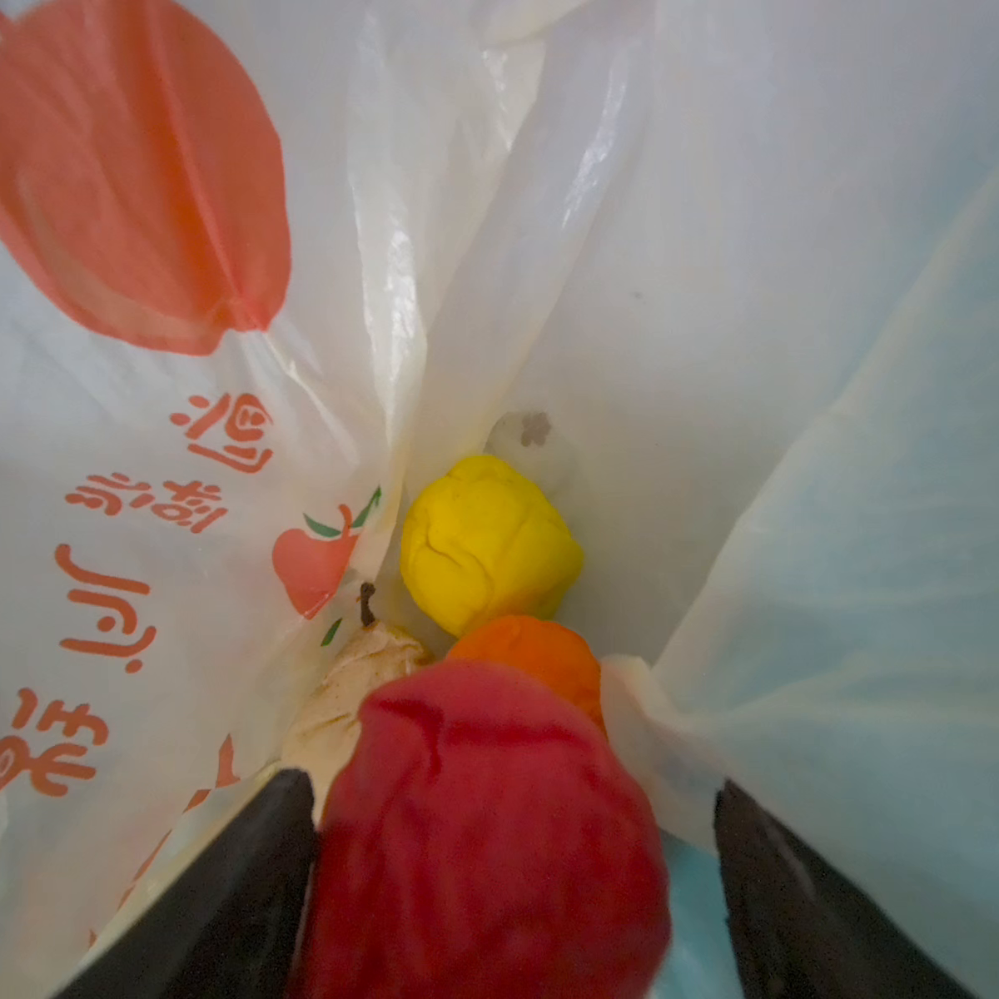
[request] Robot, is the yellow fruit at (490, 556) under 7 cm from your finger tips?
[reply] No
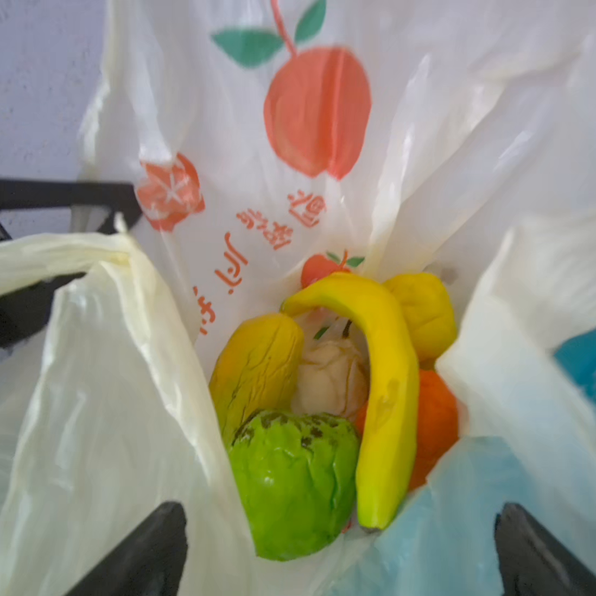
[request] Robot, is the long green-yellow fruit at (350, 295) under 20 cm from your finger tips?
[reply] Yes
